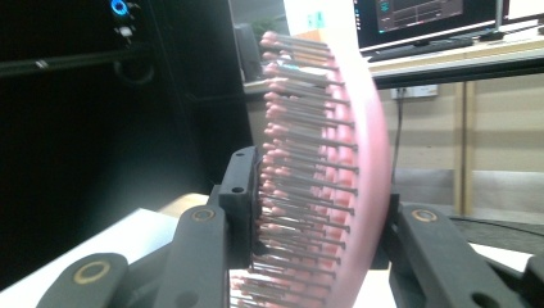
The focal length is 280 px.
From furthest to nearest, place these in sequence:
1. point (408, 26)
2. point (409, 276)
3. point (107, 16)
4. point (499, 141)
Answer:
point (408, 26)
point (107, 16)
point (499, 141)
point (409, 276)

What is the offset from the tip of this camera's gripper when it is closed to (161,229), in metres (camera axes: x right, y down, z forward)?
(-0.176, 0.108, 0.308)

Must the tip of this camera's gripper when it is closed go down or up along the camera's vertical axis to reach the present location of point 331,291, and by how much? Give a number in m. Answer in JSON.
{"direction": "down", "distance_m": 0.031}

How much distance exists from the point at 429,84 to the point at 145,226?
2.707ft

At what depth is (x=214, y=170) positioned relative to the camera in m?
1.48

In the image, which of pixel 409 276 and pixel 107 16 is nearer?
pixel 409 276

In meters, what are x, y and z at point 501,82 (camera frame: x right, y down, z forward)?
(0.830, -0.255, 0.999)

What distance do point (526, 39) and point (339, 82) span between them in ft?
4.29

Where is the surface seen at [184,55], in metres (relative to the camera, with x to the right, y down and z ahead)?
(-0.413, -0.461, 1.312)

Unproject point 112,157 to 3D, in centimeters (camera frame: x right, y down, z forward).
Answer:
(-73.2, 1.8, 127.5)

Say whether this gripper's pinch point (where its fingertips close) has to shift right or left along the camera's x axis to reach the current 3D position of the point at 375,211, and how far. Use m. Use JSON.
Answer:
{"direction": "right", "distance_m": 0.018}

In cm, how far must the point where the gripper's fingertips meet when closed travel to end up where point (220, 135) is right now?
128.8

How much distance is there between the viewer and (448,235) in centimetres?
6.2

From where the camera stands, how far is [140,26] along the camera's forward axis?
1.31 metres

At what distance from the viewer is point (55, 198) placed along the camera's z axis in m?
1.08

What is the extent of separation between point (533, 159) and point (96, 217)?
1.77 metres

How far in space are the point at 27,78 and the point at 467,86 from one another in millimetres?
1638

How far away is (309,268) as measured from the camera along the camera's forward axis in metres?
0.08

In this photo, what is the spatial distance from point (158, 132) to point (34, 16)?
2.199 ft

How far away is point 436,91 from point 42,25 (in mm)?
1540

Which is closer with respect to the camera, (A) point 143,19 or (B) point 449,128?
(B) point 449,128

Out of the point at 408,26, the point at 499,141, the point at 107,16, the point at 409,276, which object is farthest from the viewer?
the point at 408,26

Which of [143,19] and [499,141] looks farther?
[143,19]

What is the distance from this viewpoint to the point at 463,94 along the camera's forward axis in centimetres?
107.4

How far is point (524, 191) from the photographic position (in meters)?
1.12

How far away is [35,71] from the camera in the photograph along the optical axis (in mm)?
1003

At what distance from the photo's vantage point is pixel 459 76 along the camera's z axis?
30.44 inches
